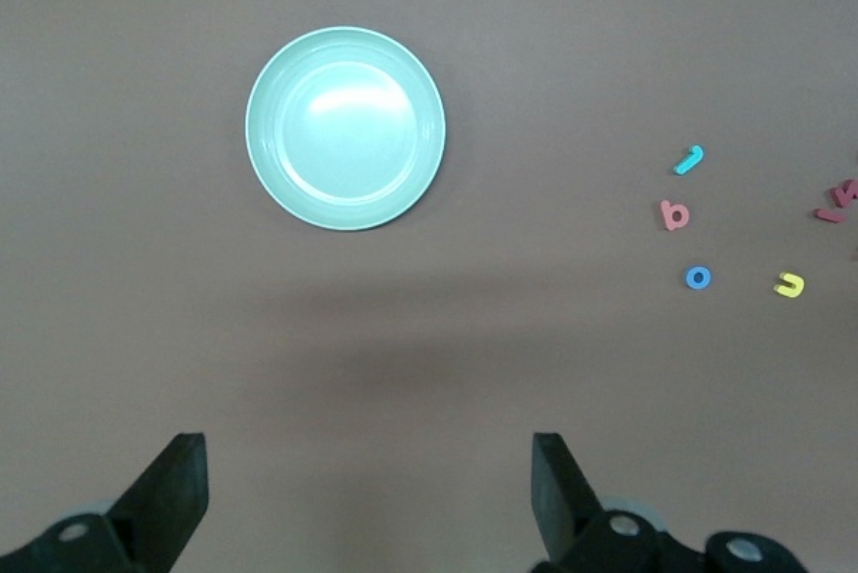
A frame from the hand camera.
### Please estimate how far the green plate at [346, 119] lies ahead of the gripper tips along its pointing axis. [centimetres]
41

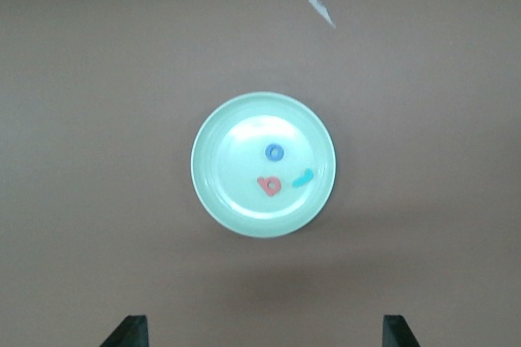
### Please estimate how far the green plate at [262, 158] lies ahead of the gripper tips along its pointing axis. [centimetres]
40

